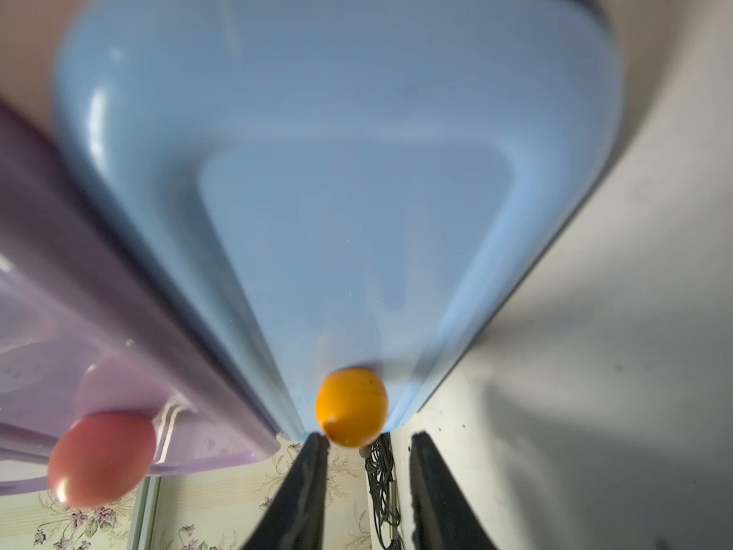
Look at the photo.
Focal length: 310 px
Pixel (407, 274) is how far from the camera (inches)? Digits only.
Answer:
2.2
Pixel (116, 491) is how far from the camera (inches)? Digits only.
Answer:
4.2
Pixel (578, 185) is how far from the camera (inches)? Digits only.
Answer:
1.7
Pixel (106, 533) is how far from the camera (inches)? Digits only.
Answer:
20.5
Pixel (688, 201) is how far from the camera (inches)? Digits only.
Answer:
1.5
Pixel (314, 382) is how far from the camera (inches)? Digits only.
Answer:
4.0
